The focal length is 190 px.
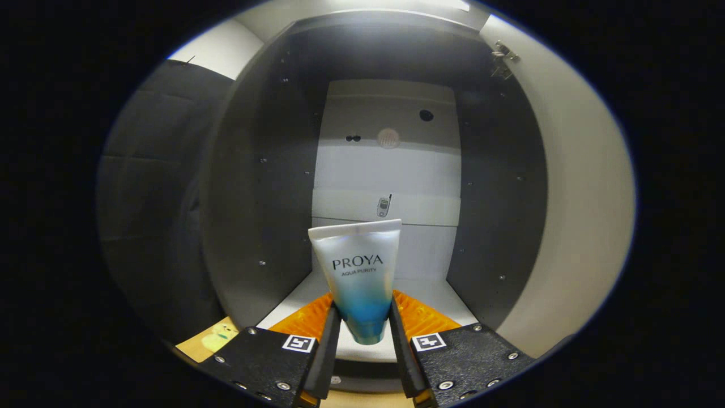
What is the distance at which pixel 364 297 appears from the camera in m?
0.101

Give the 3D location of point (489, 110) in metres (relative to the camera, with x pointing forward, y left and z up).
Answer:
(0.237, -0.223, 0.212)

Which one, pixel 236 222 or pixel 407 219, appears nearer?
pixel 236 222

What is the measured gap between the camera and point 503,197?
0.751 ft

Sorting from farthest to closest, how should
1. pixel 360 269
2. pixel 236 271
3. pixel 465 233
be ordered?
pixel 465 233 > pixel 236 271 > pixel 360 269

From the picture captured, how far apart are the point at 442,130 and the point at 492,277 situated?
1.278 ft

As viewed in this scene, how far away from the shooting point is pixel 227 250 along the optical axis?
160mm

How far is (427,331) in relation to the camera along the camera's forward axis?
74 millimetres

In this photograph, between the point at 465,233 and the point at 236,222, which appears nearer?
the point at 236,222

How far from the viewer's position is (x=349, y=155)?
40.8 cm

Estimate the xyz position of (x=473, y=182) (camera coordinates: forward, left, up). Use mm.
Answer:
(332, -217, 67)

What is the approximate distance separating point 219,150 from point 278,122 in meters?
0.129

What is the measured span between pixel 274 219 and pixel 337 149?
0.789ft

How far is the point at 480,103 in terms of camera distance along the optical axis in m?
0.260

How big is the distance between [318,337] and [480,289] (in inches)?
11.77

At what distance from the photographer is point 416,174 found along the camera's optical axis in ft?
1.314

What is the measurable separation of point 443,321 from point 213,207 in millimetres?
218

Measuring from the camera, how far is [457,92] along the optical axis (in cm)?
35.5

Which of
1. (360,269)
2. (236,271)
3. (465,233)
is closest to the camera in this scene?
(360,269)

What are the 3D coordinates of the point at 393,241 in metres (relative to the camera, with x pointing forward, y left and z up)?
(0.100, -0.014, -0.019)

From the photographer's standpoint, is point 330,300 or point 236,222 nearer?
point 330,300

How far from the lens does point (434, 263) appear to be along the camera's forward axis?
16.20 inches

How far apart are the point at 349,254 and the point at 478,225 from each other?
30.2 centimetres
